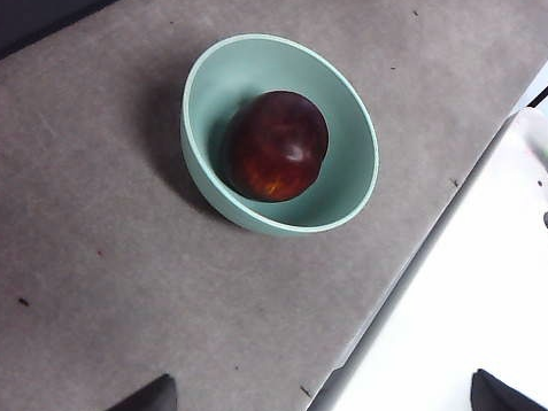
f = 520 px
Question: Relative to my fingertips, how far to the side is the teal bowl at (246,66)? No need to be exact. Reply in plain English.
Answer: Approximately 5 centimetres left.

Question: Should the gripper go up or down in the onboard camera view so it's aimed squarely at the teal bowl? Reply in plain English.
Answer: Should be up.

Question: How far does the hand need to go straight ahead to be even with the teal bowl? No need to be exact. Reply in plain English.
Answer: Something like 23 centimetres.

